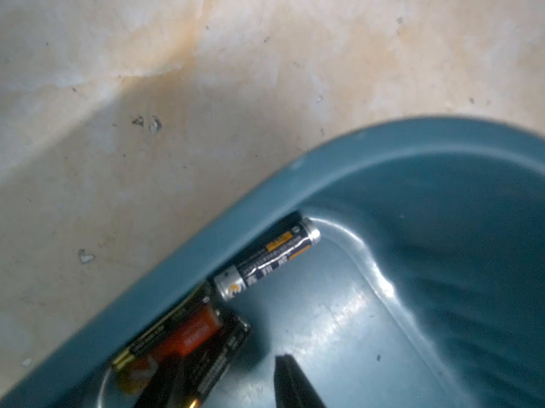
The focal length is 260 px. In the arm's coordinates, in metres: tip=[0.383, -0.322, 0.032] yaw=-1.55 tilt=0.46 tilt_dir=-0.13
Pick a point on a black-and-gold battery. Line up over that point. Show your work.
Black-and-gold battery: at (218, 365)
Where the gripper would land: (235, 358)
Offset right in the picture: about -0.006 m
Offset up in the picture: about -0.002 m
Picture right, in the arm's axes = (cos(yaw), sin(yaw)) = (cos(-1.55), sin(-1.55)) = (0.021, -1.000)
Picture up, in the arm's axes = (-sin(yaw), cos(yaw)) = (1.000, 0.021)
Move = offset right * picture right + offset up * picture up = -0.006 * (0.021, -1.000) + (-0.002) * (1.000, 0.021) = (-0.002, 0.006) m
Goal = tip + move = (0.383, -0.322) + (-0.002, 0.006) = (0.381, -0.316) m
Length of the move = sqrt((-0.002)^2 + 0.006^2) = 0.006 m
Already lined up (within 0.02 m)? 0.006 < 0.02, so yes
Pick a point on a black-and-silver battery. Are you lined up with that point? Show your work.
Black-and-silver battery: at (265, 260)
Where the gripper would land: (235, 358)
Offset right in the picture: about 0.012 m
Offset up in the picture: about 0.036 m
Picture right, in the arm's axes = (cos(yaw), sin(yaw)) = (cos(-1.55), sin(-1.55)) = (0.021, -1.000)
Picture up, in the arm's axes = (-sin(yaw), cos(yaw)) = (1.000, 0.021)
Move = offset right * picture right + offset up * picture up = 0.012 * (0.021, -1.000) + 0.036 * (1.000, 0.021) = (0.036, -0.011) m
Goal = tip + move = (0.383, -0.322) + (0.036, -0.011) = (0.419, -0.333) m
Length of the move = sqrt(0.036^2 + (-0.011)^2) = 0.038 m
Lined up (within 0.02 m)? 0.038 >= 0.02, so no
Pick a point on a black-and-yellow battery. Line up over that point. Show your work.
Black-and-yellow battery: at (150, 341)
Where the gripper would land: (235, 358)
Offset right in the picture: about -0.031 m
Offset up in the picture: about 0.008 m
Picture right, in the arm's axes = (cos(yaw), sin(yaw)) = (cos(-1.55), sin(-1.55)) = (0.021, -1.000)
Picture up, in the arm's axes = (-sin(yaw), cos(yaw)) = (1.000, 0.021)
Move = offset right * picture right + offset up * picture up = -0.031 * (0.021, -1.000) + 0.008 * (1.000, 0.021) = (0.007, 0.031) m
Goal = tip + move = (0.383, -0.322) + (0.007, 0.031) = (0.390, -0.291) m
Length of the move = sqrt(0.007^2 + 0.031^2) = 0.032 m
Already lined up (within 0.02 m)? 0.032 >= 0.02, so no
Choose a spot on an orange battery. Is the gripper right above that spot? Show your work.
Orange battery: at (194, 335)
Where the gripper would land: (235, 358)
Offset right in the picture: about -0.015 m
Offset up in the picture: about 0.009 m
Picture right, in the arm's axes = (cos(yaw), sin(yaw)) = (cos(-1.55), sin(-1.55)) = (0.021, -1.000)
Picture up, in the arm's axes = (-sin(yaw), cos(yaw)) = (1.000, 0.021)
Move = offset right * picture right + offset up * picture up = -0.015 * (0.021, -1.000) + 0.009 * (1.000, 0.021) = (0.009, 0.015) m
Goal = tip + move = (0.383, -0.322) + (0.009, 0.015) = (0.392, -0.307) m
Length of the move = sqrt(0.009^2 + 0.015^2) = 0.017 m
Lined up (within 0.02 m)? 0.017 < 0.02, so yes
